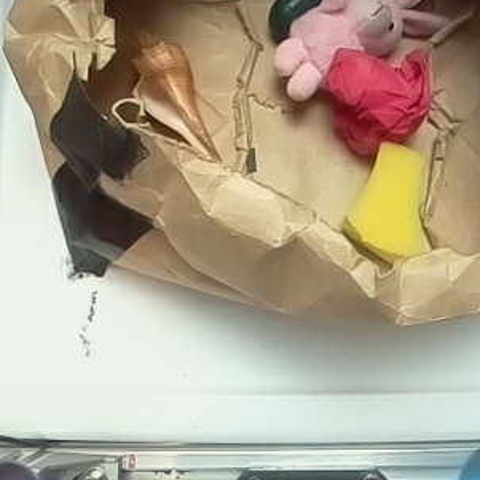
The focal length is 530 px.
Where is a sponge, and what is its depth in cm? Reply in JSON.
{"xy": [385, 222], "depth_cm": 26.4}
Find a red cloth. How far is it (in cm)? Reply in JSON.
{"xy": [381, 98], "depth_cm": 25.1}
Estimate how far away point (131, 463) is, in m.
0.28
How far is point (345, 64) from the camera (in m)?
0.25
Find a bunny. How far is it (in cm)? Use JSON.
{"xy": [364, 18], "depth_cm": 26.6}
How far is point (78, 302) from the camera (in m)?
0.29
